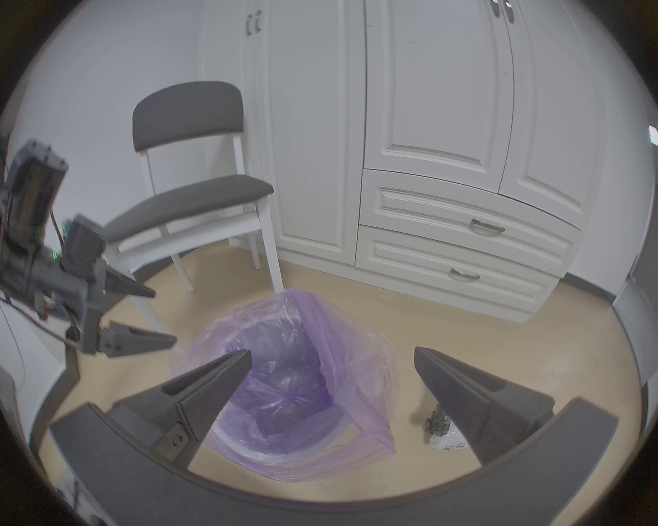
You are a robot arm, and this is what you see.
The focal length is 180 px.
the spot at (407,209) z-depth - 49.5 cm
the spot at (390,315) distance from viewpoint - 59.9 cm
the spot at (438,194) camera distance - 43.1 cm
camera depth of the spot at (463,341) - 48.1 cm
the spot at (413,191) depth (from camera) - 46.1 cm
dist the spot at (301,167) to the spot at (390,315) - 60.7 cm
